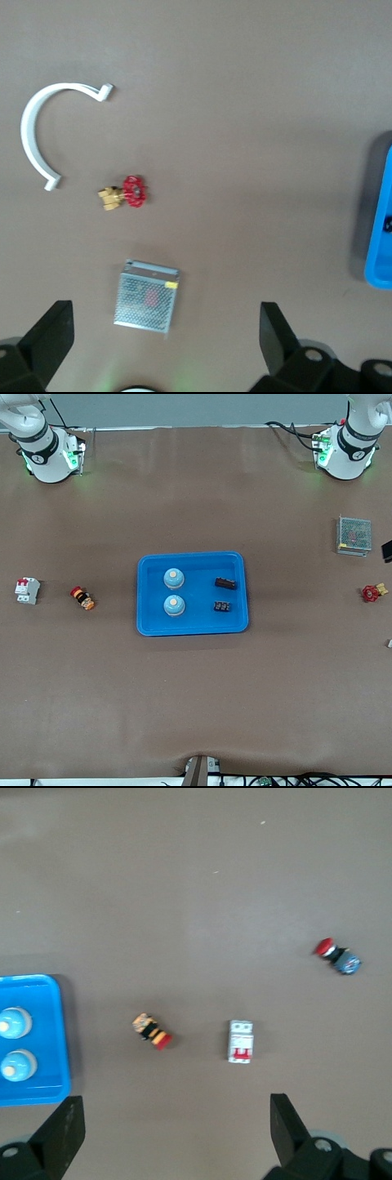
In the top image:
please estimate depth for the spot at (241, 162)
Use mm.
about 513 millimeters
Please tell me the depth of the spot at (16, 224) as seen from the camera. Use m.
about 0.558 meters
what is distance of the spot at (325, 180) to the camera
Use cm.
about 51.9 centimeters
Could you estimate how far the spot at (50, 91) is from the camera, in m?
about 0.473 meters
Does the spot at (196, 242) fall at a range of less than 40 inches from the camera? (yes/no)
yes
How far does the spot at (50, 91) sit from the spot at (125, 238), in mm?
about 269 millimeters
